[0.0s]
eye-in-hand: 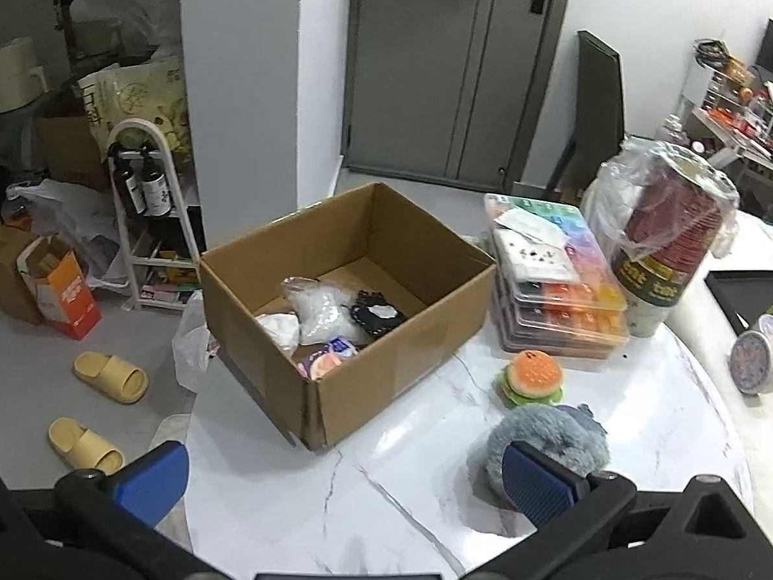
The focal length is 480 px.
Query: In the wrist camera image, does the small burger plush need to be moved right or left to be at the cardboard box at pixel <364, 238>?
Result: left
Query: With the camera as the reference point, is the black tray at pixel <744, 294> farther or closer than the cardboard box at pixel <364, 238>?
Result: farther
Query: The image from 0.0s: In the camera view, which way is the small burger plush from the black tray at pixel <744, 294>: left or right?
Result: left
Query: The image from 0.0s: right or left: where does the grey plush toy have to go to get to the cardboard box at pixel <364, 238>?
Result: left
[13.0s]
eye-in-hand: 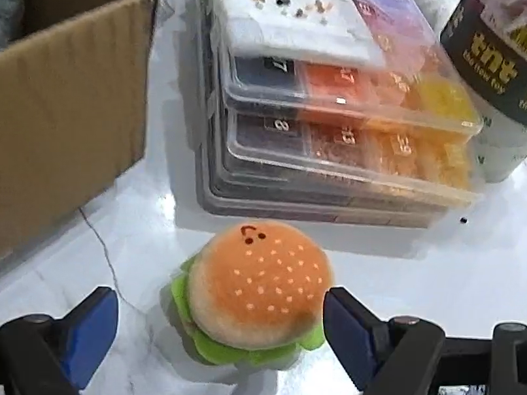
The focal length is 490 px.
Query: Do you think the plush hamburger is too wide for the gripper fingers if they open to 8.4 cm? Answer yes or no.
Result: no
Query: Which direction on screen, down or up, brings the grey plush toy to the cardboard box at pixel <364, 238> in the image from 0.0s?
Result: up
